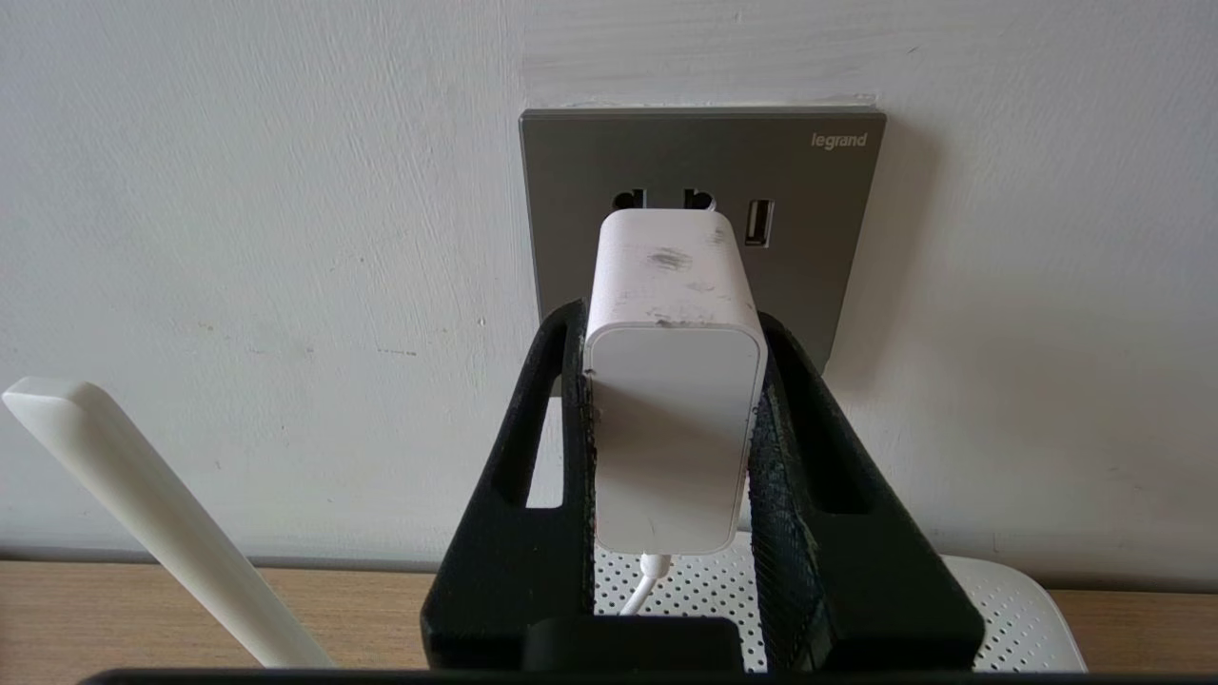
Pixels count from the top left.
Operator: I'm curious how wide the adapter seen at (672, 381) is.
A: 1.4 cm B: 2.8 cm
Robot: B
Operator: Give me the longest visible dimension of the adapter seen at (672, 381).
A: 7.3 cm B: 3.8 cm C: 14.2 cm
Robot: A
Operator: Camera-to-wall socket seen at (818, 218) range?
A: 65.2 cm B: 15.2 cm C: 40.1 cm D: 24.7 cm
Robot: B
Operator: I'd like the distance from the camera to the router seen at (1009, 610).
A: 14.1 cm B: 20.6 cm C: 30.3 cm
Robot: B
